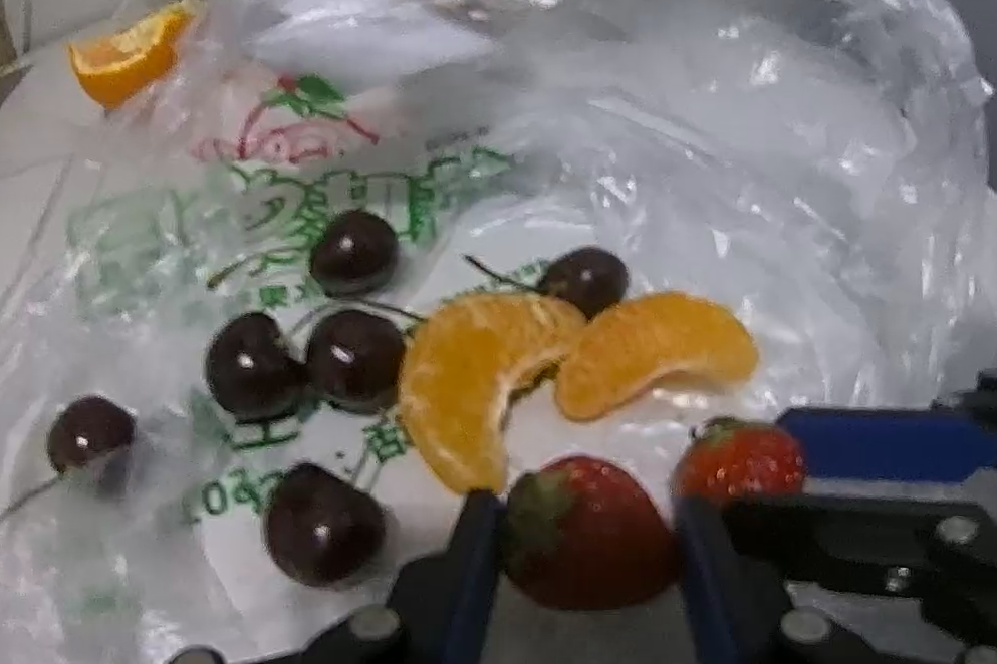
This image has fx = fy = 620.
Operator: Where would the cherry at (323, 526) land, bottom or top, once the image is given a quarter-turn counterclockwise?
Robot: bottom
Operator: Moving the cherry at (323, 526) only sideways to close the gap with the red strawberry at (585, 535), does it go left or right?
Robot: right
